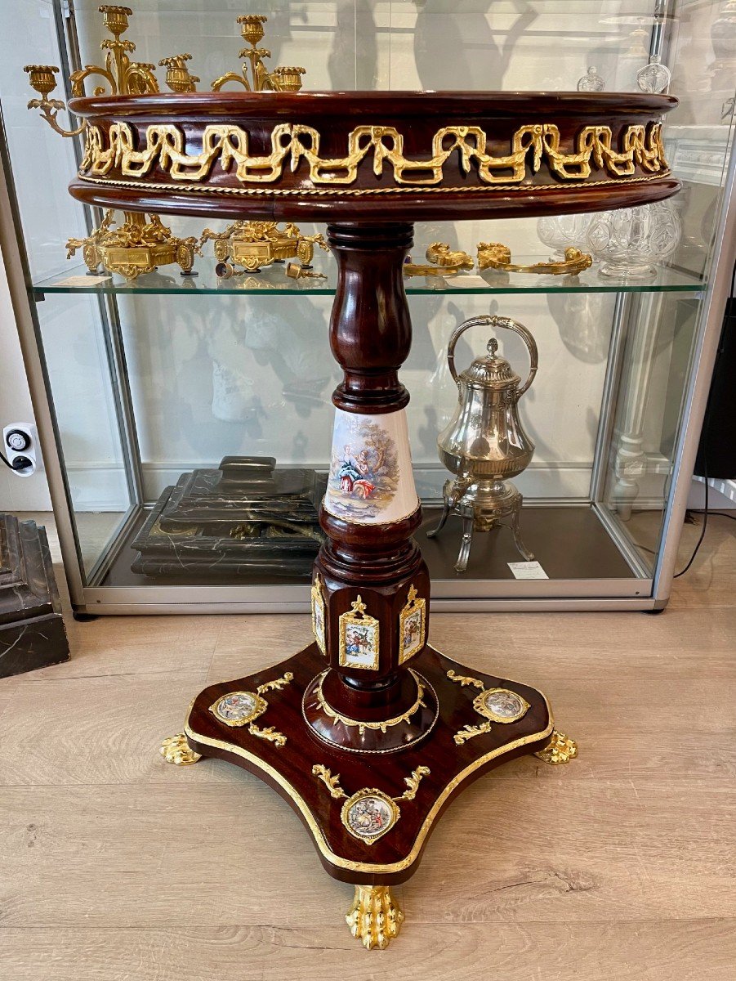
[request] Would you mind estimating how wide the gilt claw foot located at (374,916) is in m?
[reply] 0.06 m, roughly.
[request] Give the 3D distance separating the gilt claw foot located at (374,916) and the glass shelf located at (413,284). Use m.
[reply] Estimated: 0.76 m.
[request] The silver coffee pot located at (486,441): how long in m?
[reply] 0.36 m.
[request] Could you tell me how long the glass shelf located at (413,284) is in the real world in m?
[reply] 0.86 m, roughly.
